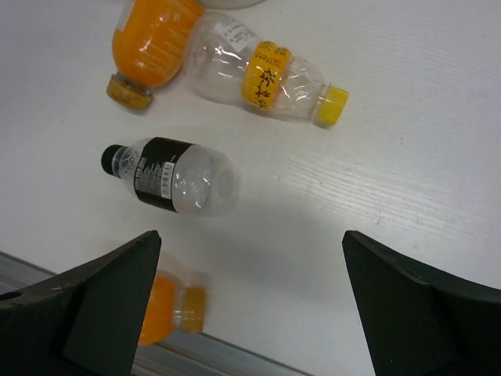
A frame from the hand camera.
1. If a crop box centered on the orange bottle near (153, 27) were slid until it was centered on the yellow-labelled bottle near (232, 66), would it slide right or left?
right
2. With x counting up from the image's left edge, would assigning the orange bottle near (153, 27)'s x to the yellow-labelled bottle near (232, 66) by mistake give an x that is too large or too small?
too small
